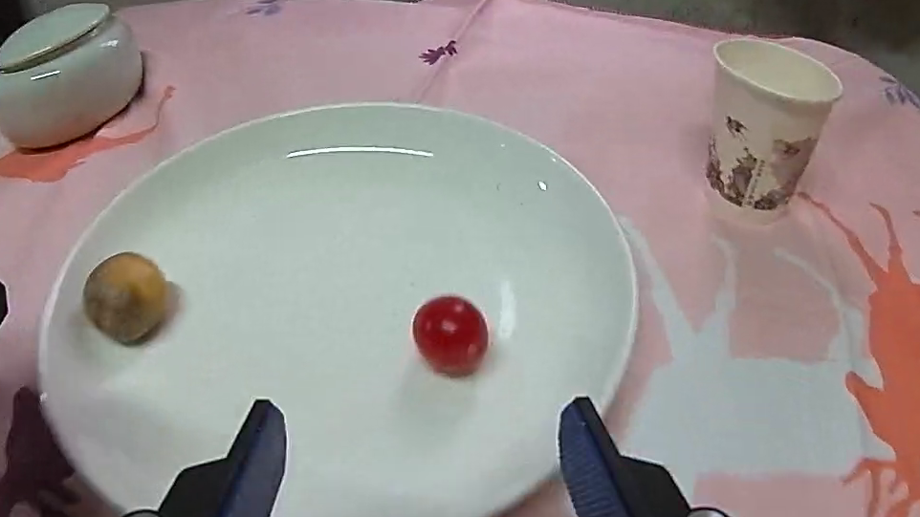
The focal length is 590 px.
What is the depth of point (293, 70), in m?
0.422
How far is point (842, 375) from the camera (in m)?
0.203
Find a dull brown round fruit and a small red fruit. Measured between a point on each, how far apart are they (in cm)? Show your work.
Dull brown round fruit: at (122, 291), depth ≈ 22.8 cm
Small red fruit: at (446, 326), depth ≈ 21.3 cm
Gap across the image ≈ 13.7 cm
Depth gap = 22.8 - 21.3 = 1.5 cm
Distance = sqrt(gap across the image^2 + depth gap^2) = sqrt(13.7^2 + 1.5^2) = 13.8 cm
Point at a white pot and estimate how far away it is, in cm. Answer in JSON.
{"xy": [69, 68], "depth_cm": 36.1}
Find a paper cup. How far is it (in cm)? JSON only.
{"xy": [776, 97], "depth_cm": 22.9}
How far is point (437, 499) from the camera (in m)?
0.181
